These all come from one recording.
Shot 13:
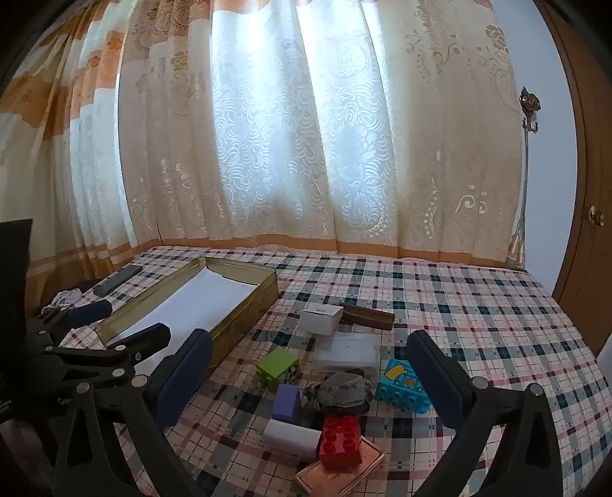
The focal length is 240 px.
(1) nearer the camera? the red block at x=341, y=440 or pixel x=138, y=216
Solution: The red block at x=341, y=440
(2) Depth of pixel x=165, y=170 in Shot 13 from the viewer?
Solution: 56.9 cm
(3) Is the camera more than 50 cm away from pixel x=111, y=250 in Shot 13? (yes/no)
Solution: Yes
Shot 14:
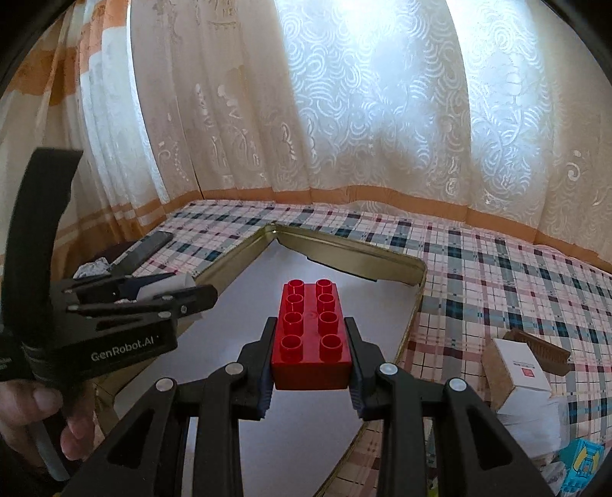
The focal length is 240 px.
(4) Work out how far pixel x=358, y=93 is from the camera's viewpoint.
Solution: 29.5 cm
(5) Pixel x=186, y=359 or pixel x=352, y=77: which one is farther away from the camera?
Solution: Pixel x=352, y=77
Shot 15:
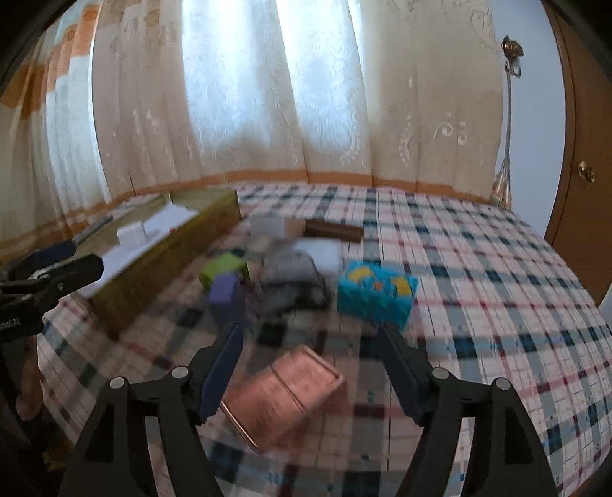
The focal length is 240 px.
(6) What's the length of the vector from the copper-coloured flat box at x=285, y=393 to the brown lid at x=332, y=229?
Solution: 22.1 cm
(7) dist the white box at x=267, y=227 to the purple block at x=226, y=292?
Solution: 9.7 cm
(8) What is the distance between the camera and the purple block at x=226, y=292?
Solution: 17.3 cm
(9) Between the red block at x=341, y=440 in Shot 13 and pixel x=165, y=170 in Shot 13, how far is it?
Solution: 74.8 cm
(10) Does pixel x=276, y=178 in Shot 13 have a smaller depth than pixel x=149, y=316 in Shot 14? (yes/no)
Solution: No
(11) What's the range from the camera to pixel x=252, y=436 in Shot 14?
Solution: 13.7 cm
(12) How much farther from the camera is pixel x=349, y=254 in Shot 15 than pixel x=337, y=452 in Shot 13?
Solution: 14.4 cm
